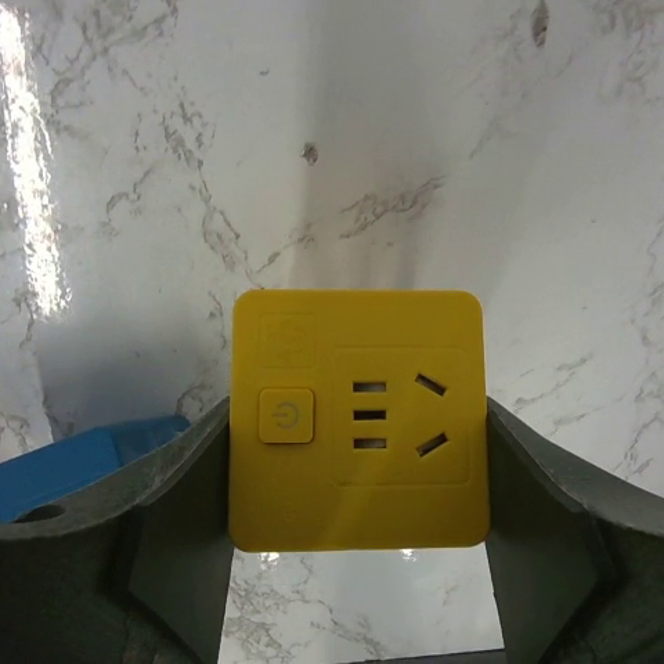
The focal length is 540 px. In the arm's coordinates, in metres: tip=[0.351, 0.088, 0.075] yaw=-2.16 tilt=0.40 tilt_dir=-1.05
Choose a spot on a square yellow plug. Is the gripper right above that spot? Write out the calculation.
Square yellow plug: at (358, 386)
Spot straight below the gripper: (360, 408)
Offset right in the picture: about -0.004 m
Offset up in the picture: about 0.020 m
Picture right, in the arm's axes = (cos(yaw), sin(yaw)) = (cos(-2.16), sin(-2.16)) = (-0.556, -0.831)
Picture up, in the arm's axes = (-sin(yaw), cos(yaw)) = (0.831, -0.556)
Move = offset right * picture right + offset up * picture up = -0.004 * (-0.556, -0.831) + 0.020 * (0.831, -0.556) = (0.019, -0.008) m
New position = tip + move = (0.351, 0.088) + (0.019, -0.008) = (0.370, 0.080) m
Length of the move = sqrt(0.019^2 + (-0.008)^2) = 0.021 m
Lined up (within 0.02 m)? 0.021 >= 0.02, so no
